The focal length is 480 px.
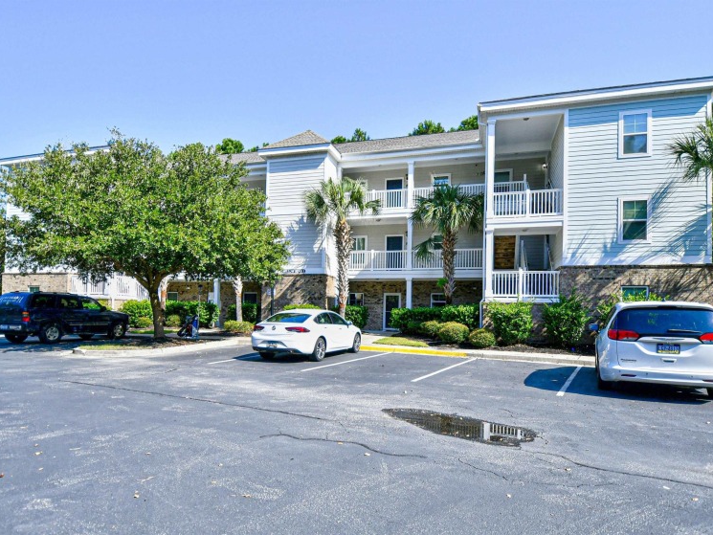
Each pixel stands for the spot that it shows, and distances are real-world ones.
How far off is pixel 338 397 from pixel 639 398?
17.5 ft

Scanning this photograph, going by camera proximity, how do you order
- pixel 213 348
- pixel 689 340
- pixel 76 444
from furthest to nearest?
1. pixel 213 348
2. pixel 689 340
3. pixel 76 444

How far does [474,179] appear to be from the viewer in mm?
23964

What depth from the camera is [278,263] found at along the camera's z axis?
750 inches

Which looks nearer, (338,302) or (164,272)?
(164,272)

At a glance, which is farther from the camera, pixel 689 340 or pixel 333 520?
pixel 689 340

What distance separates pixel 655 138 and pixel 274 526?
61.2 feet

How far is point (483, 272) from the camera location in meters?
19.1

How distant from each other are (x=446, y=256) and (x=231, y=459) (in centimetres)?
1649

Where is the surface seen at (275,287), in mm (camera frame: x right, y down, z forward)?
(-3940, 972, 23160)

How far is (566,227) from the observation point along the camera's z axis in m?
17.8

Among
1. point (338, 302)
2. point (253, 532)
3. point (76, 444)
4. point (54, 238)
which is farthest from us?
point (338, 302)

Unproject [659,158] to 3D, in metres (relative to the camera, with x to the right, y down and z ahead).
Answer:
(10.66, -3.83, 16.90)

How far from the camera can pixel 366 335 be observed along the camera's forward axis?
20910 mm

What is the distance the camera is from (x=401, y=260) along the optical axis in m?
23.4

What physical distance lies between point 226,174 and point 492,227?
34.1ft

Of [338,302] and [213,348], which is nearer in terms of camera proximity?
[213,348]

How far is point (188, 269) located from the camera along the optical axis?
15914 mm

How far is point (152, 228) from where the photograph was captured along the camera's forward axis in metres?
13.9

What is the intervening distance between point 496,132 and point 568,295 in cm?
773

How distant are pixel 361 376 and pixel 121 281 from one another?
21550 mm

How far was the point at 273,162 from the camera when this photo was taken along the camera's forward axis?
77.7ft

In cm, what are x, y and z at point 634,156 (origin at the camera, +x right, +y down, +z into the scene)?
(988, -396, 1713)
